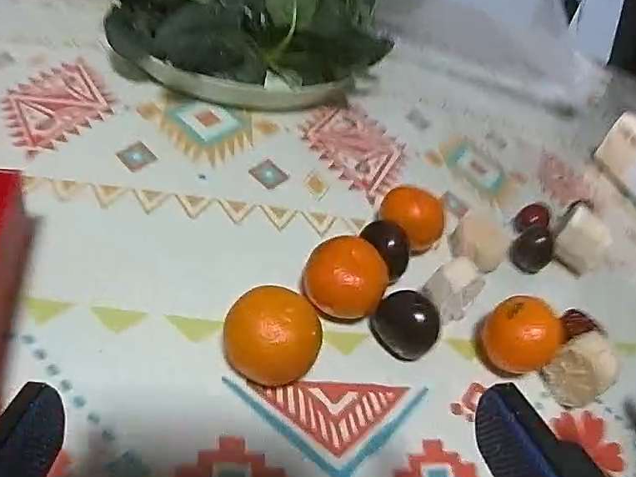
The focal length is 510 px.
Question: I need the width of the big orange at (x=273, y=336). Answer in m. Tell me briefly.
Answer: Roughly 0.035 meters.

